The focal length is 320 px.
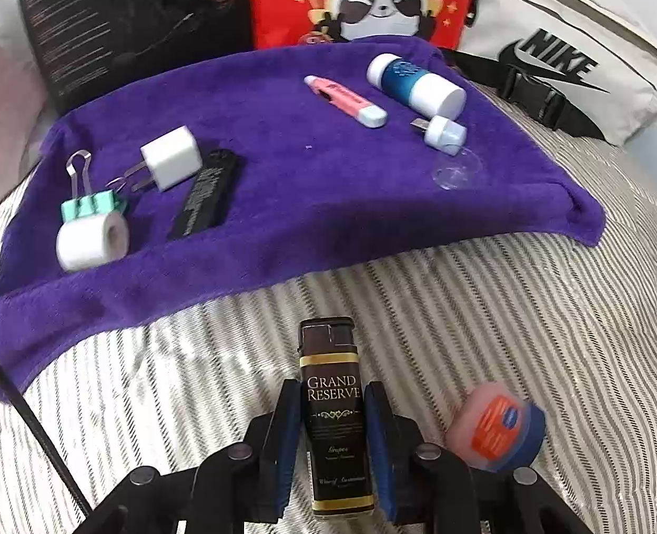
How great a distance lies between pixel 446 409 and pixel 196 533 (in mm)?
107

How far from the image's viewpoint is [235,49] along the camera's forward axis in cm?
25.4

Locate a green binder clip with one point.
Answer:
(88, 195)

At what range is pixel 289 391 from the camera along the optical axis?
0.107 metres

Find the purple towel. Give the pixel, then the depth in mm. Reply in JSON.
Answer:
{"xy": [311, 195], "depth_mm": 175}

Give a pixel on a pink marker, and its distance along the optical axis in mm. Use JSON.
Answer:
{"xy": [345, 100], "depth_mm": 218}

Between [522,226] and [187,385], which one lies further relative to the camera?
[522,226]

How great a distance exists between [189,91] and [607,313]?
0.350 metres

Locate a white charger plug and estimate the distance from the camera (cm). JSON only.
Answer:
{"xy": [171, 157], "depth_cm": 16.1}

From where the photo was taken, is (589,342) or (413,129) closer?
(589,342)

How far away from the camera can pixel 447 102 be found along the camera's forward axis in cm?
20.0

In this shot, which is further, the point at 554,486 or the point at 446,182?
the point at 446,182

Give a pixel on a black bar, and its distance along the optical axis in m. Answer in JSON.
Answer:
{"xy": [203, 195], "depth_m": 0.158}

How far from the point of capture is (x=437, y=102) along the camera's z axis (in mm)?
199

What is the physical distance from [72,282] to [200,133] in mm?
148

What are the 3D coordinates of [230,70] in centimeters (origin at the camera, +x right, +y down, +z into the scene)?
(-8.2, -17.0, 22.9)

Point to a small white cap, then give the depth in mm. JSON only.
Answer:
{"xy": [445, 132], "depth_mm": 188}

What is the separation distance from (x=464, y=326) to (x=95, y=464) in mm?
185

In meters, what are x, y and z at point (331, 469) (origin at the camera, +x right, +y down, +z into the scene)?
(0.001, 0.071, 0.098)

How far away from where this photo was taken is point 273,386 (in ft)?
0.404

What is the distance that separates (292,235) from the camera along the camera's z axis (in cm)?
12.1

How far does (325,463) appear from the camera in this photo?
9.9 centimetres

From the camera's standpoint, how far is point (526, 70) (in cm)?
27.6
